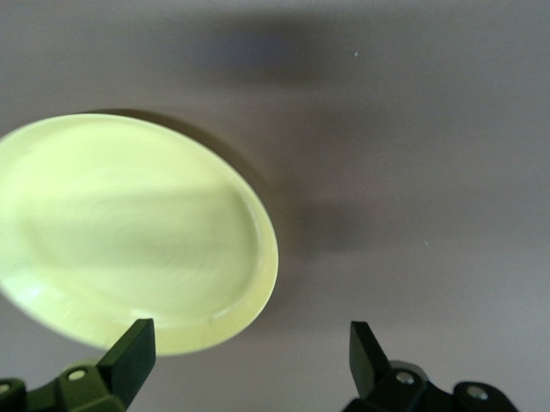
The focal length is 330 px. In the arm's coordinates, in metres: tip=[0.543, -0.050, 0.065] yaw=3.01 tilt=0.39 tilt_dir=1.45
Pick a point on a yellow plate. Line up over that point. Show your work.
Yellow plate: at (129, 223)
Going straight down, the gripper lands at: (259, 249)
Offset right in the picture: about -0.084 m
Offset up in the picture: about 0.019 m
Picture right, in the arm's axes = (cos(yaw), sin(yaw)) = (cos(3.01), sin(3.01)) = (-0.991, 0.131)
Picture up, in the arm's axes = (-sin(yaw), cos(yaw)) = (-0.131, -0.991)
Move = offset right * picture right + offset up * picture up = -0.084 * (-0.991, 0.131) + 0.019 * (-0.131, -0.991) = (0.081, -0.030) m
Goal = tip + move = (0.543, -0.050) + (0.081, -0.030) = (0.624, -0.080) m
Length of the move = sqrt(0.081^2 + (-0.030)^2) = 0.086 m
Lined up already (within 0.02 m)? 0.086 >= 0.02, so no
